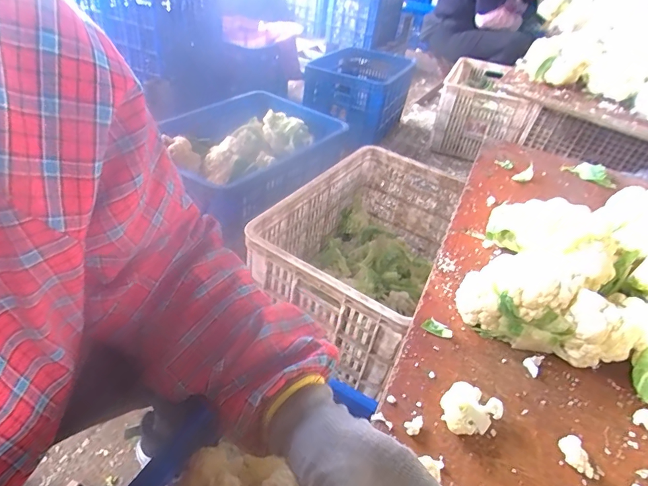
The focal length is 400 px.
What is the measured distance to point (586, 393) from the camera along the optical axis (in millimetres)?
467

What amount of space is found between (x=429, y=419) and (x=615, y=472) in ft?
0.586

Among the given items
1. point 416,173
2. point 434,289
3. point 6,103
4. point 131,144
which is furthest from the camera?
point 416,173

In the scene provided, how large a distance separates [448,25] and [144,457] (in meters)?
2.123

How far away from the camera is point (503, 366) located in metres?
0.481

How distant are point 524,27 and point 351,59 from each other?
32.80 inches

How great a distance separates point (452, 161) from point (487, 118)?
213 millimetres

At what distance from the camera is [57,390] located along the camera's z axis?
0.821 ft

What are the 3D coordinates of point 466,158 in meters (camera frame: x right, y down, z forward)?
(0.608, -0.364, 1.751)

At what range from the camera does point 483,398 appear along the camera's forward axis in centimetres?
44.4

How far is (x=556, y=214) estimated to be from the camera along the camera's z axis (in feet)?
1.952

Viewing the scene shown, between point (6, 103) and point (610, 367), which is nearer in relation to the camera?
point (6, 103)

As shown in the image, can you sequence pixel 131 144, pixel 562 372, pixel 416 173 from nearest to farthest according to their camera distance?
1. pixel 131 144
2. pixel 562 372
3. pixel 416 173

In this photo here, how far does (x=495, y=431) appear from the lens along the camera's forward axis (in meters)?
0.408

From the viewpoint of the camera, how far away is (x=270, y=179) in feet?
3.280

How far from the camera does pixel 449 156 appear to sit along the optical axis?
1.786 m

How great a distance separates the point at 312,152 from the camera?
45.57 inches

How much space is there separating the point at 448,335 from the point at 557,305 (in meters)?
0.123

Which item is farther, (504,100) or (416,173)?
(504,100)

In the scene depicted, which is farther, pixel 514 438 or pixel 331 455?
pixel 514 438

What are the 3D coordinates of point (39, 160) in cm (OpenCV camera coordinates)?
(-13.5, -3.9, 18.5)

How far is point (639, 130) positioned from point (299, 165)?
3.280ft

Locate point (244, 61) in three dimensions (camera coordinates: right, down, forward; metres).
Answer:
(-0.376, -0.860, 1.882)
